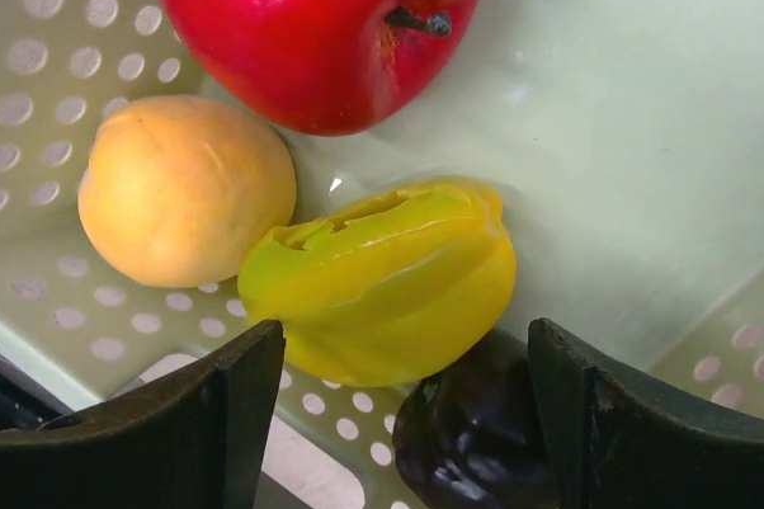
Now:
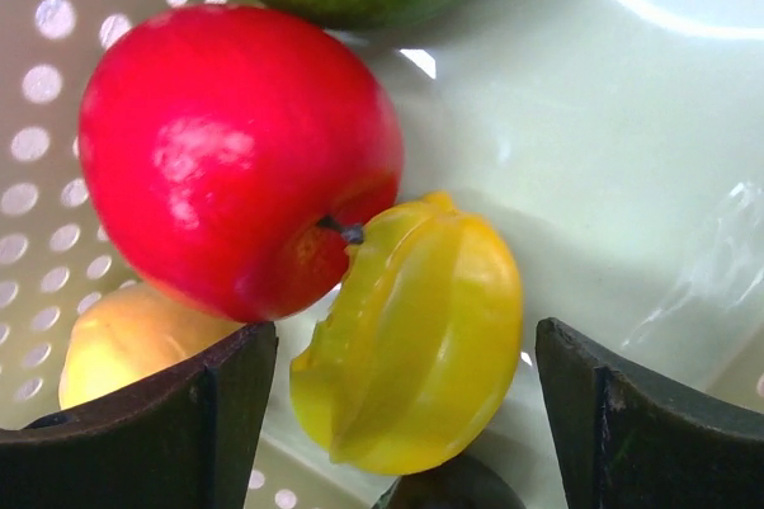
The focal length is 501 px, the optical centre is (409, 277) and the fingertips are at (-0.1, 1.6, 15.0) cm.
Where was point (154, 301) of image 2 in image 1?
[193, 106]
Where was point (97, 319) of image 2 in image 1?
[128, 113]
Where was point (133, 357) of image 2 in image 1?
[167, 157]
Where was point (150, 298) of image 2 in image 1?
[189, 103]
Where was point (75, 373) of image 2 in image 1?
[100, 170]
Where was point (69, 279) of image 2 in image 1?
[102, 67]
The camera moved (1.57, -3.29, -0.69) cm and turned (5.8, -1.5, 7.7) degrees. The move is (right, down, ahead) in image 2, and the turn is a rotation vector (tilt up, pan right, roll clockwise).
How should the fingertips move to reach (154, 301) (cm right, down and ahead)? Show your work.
Same point in image 1: (193, 106)
Lens distortion: small
With the camera's turn undone = (193, 106) rotated by (-5.8, 1.5, -7.7) degrees = (197, 190)
Shift in y = 190 - 301 = -111 px
Pixels from centre = 190 - 277 = -87 px
Depth = (focal length * move down - pixels from centre * move ahead) / shift = (501 * (-3.29) - (-87) * (-0.69)) / (-111) = (-1648.29 - 60.03) / (-111) = -1708.32 / (-111) = 15.4 cm
Right of the camera = (x - centre x) * depth / focal length = (154 - 409) * 15.4 / 501 = -7.8 cm
Down from the camera = (y - centre y) * depth / focal length = (301 - 277) * 15.4 / 501 = 0.7 cm
From the fingertips = (right, down, depth) - fingertips = (-7.8, 0.7, 15.4) - (-0.1, 1.6, 15.0) = (-7.7, -0.9, 0.4) cm
Between the fingers? no
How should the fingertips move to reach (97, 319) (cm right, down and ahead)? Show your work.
Same point in image 1: (128, 113)
Lens distortion: small
With the camera's turn undone = (128, 113) rotated by (-5.8, 1.5, -7.7) degrees = (136, 206)
Shift in y = 206 - 319 = -113 px
Pixels from centre = 206 - 277 = -71 px
Depth = (focal length * move down - pixels from centre * move ahead) / shift = (501 * (-3.29) - (-71) * (-0.69)) / (-113) = (-1648.29 - 48.99) / (-113) = -1697.28 / (-113) = 15.0 cm
Right of the camera: about -9.5 cm
Down from the camera: about 1.3 cm
From the fingertips = (right, down, depth) - fingertips = (-9.5, 1.3, 15.0) - (-0.1, 1.6, 15.0) = (-9.4, -0.3, 0.0) cm
Between the fingers? no
